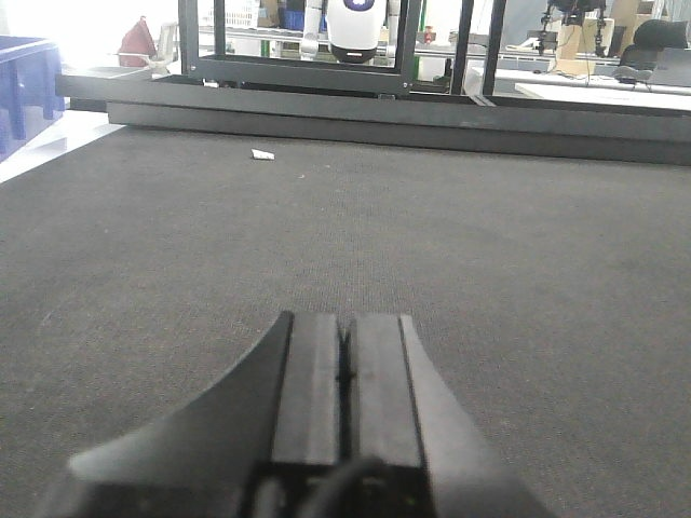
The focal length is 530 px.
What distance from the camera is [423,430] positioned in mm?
79

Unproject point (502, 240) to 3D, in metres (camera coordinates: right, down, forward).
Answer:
(0.179, 0.008, 0.573)

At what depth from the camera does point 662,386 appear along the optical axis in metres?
0.349

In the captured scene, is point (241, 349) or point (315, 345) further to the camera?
point (241, 349)

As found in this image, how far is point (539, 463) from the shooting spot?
0.280m

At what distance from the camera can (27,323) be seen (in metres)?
0.368

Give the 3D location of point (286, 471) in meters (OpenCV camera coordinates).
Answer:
(-0.006, 0.031, 0.069)

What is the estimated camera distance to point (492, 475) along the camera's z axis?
6.9cm

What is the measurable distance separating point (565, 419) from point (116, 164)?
64.4cm

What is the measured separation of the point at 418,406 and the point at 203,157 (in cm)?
76.0

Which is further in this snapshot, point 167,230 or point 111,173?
point 111,173

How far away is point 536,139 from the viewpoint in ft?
3.054

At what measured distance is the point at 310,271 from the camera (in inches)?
18.55

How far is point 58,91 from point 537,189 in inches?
31.66

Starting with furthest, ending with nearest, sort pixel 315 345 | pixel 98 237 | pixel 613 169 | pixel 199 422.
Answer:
pixel 613 169 → pixel 98 237 → pixel 315 345 → pixel 199 422

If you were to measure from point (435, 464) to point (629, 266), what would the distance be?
0.536 m

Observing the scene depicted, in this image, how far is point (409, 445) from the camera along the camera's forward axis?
0.249 feet

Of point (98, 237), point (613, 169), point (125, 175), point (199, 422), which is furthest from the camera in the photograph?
point (613, 169)

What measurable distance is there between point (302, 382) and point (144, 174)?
67.6cm

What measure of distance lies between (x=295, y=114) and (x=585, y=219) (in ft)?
1.645

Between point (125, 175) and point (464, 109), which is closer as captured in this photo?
point (125, 175)

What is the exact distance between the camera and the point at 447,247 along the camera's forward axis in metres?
0.543

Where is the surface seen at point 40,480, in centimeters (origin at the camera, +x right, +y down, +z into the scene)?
(-13.7, 11.6, 24.8)
